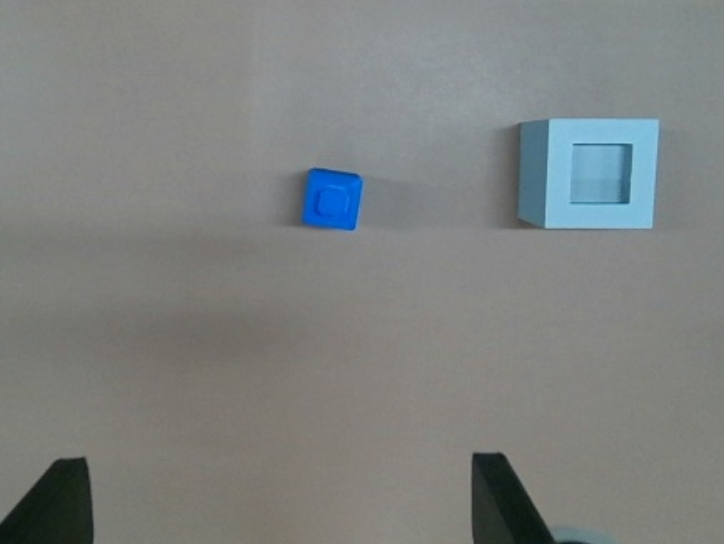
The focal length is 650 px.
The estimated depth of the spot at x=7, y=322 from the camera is 61.5 centimeters.
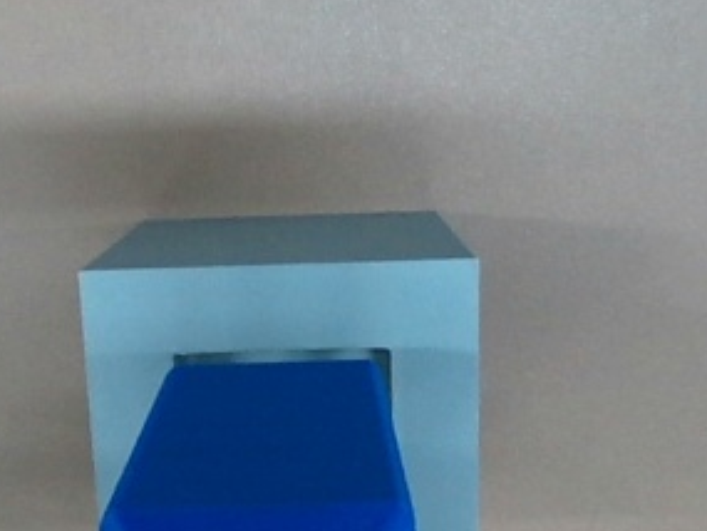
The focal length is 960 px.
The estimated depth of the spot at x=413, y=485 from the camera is 22.7 centimeters.
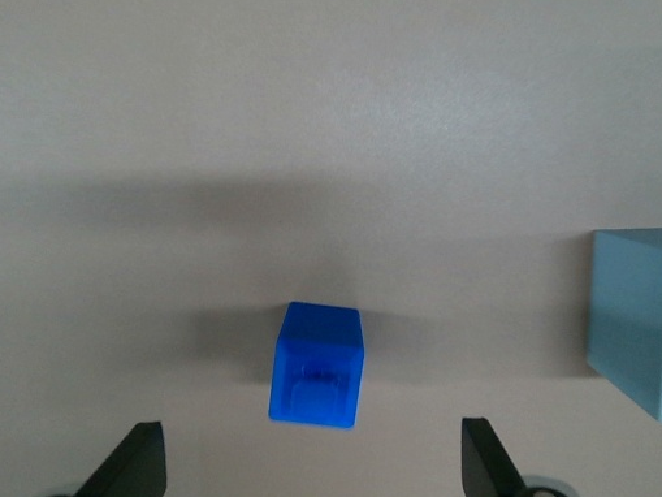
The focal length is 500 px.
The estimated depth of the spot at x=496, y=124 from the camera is 29.9 centimeters.
